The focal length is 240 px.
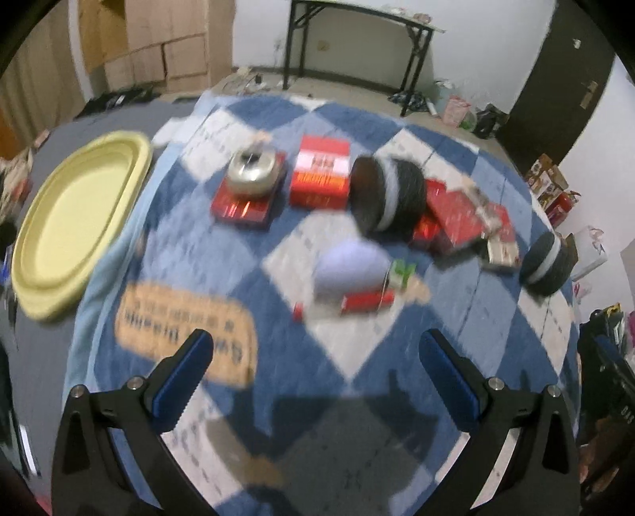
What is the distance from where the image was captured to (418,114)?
146.1 centimetres

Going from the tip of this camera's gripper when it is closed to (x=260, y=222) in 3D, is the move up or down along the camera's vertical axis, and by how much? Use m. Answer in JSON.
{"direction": "up", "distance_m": 0.070}

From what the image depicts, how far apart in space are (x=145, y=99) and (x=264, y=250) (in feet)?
6.32

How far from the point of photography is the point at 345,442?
148mm

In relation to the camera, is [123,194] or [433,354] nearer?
[433,354]

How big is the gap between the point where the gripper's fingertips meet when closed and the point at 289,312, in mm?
68

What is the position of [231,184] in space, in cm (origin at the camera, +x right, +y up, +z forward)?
(-7.4, 6.8, 19.9)

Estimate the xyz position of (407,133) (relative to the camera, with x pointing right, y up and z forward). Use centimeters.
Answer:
(14.3, 19.7, 32.1)

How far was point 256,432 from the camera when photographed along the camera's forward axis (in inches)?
5.80

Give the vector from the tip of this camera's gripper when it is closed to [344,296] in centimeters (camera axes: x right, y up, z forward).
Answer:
(2.2, 0.9, 5.1)

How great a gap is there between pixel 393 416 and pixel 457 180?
0.30 m

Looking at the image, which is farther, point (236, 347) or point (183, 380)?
point (236, 347)

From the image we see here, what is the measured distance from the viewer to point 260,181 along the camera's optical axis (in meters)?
0.20

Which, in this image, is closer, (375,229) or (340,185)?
(375,229)

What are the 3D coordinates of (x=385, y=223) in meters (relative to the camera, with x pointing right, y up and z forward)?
(0.058, 0.032, 0.194)

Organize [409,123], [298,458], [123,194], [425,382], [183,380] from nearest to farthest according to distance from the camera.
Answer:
[183,380], [298,458], [425,382], [123,194], [409,123]

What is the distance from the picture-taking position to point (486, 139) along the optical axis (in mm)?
1521

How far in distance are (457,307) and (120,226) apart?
34.1 cm

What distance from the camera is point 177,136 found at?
28.3 cm

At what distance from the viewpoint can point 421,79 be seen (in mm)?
1406

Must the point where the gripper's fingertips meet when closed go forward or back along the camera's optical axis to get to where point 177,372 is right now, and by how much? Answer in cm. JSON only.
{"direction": "back", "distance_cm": 5.9}

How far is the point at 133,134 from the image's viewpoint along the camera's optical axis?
0.24 metres

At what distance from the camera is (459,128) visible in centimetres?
148.3

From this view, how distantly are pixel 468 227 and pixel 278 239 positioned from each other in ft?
0.59

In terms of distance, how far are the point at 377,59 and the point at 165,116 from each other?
1842mm

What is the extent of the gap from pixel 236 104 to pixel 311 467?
47.1cm

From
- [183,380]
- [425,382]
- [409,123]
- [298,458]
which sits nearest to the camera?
[183,380]
